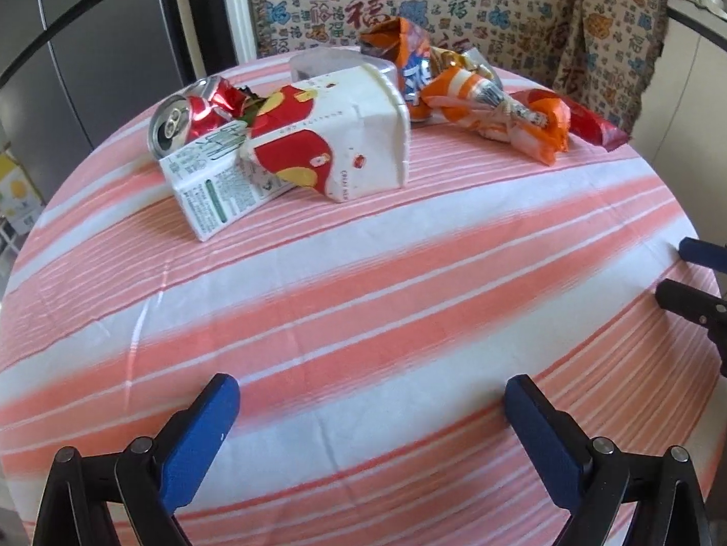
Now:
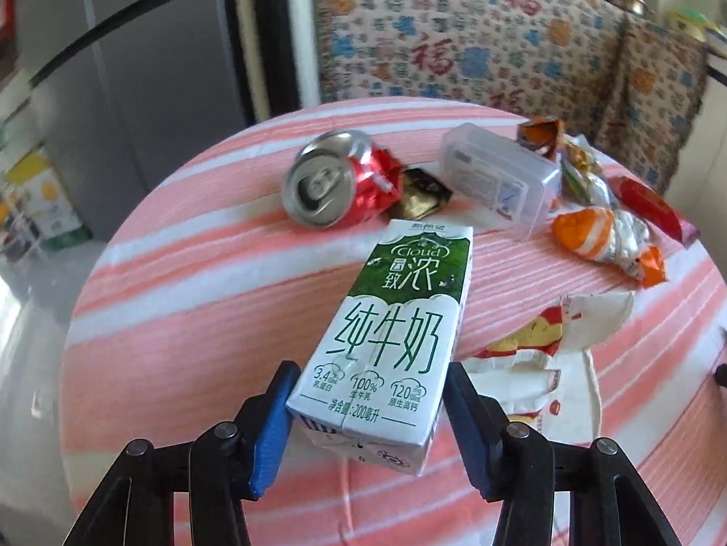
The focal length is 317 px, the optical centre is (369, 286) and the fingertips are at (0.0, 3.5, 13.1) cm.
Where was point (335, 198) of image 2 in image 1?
[180, 133]
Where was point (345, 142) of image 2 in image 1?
[201, 86]
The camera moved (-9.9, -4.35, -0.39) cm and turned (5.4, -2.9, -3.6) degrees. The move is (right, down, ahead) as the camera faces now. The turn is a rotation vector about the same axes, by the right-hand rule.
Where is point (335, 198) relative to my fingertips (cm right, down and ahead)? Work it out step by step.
Same point in image 1: (180, 133)
Lens distortion: too large to triangulate
Depth ≈ 20.1 cm
Right of the camera ≈ -2.2 cm
Down from the camera ≈ -5.8 cm
From the fingertips = (right, down, depth) − fingertips = (-2.2, -5.8, 20.1) − (0.0, 3.5, 13.1) = (-2.2, -9.3, 7.0) cm
Between the fingers? no
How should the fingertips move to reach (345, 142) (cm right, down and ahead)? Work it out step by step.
Same point in image 1: (201, 86)
Lens distortion: too large to triangulate
Depth ≈ 21.4 cm
Right of the camera ≈ -1.8 cm
Down from the camera ≈ -10.5 cm
From the fingertips = (right, down, depth) − fingertips = (-1.8, -10.5, 21.4) − (0.0, 3.5, 13.1) = (-1.8, -14.0, 8.3) cm
Between the fingers? no
